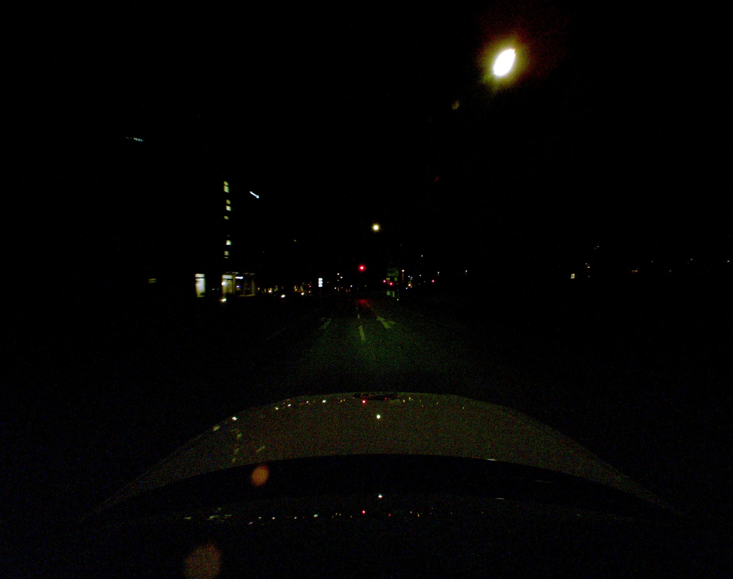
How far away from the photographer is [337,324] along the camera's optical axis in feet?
38.0

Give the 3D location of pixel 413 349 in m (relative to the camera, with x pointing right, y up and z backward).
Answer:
(1.04, -1.51, -6.87)

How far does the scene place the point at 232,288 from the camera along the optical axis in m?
46.4

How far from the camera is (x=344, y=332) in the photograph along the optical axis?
9459 mm

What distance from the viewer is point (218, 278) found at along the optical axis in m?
43.2

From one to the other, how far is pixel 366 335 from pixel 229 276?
147ft

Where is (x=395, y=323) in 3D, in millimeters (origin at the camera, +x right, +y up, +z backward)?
(1043, -1519, -11786)

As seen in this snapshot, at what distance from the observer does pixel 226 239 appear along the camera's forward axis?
17.0 m

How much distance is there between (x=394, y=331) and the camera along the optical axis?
960 cm

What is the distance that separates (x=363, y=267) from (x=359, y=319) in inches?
1772

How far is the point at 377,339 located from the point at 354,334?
4.08 feet

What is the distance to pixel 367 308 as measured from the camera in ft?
67.6

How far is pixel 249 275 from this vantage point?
52202mm

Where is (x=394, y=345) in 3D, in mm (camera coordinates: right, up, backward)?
(614, -1503, -7211)

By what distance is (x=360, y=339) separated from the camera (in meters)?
8.05
